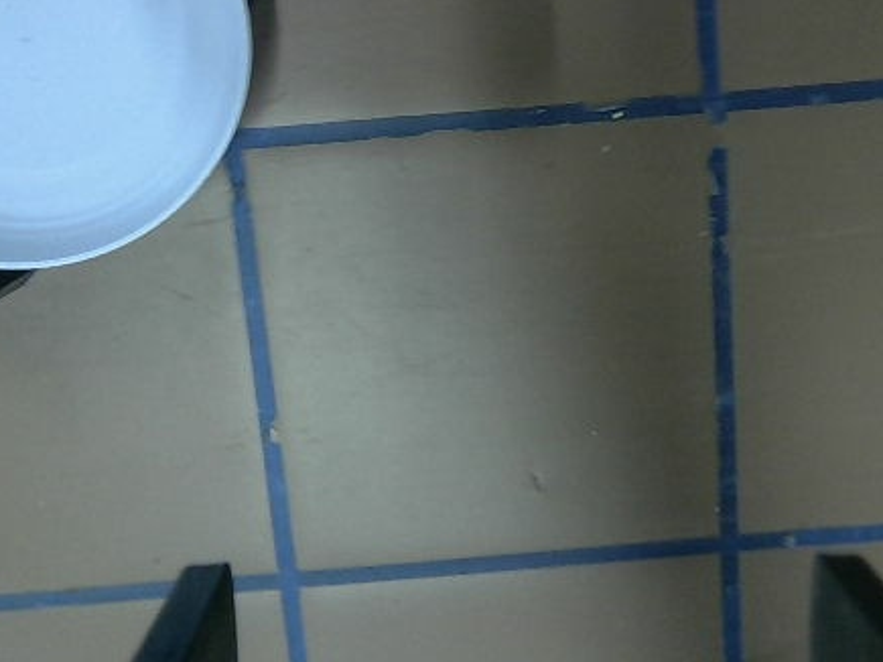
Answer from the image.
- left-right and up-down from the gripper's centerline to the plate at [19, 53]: Left by 209 mm / up by 114 mm
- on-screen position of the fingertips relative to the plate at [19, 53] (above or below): Below
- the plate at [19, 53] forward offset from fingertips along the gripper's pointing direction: 286 mm
